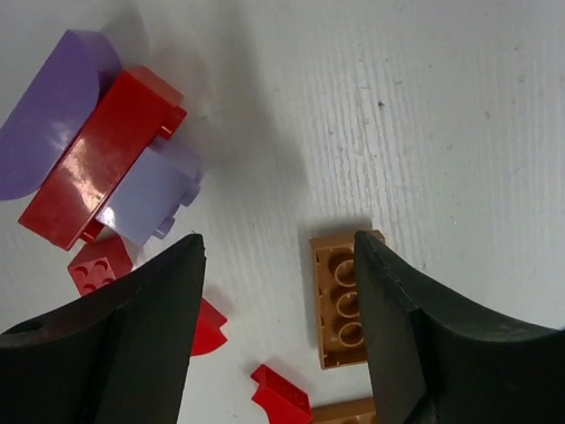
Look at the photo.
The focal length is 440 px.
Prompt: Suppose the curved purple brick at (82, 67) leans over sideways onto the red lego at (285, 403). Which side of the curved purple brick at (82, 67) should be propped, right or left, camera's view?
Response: Right.

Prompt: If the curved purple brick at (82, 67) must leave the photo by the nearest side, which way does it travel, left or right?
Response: Left.

